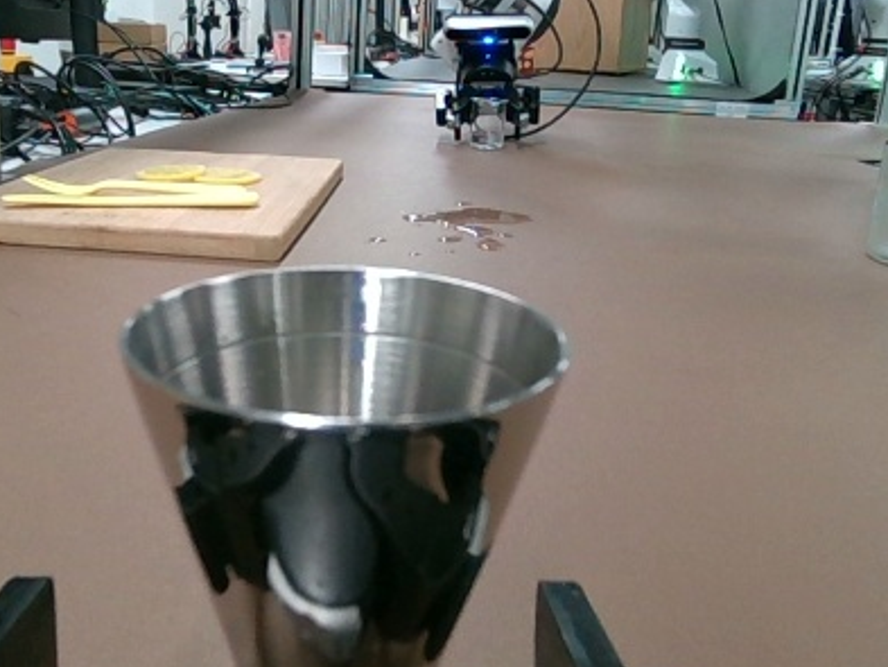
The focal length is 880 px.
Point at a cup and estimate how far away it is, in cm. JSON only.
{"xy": [342, 442], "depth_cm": 7.4}
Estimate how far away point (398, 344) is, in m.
0.111
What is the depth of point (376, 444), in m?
0.074
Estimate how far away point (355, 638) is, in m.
0.087
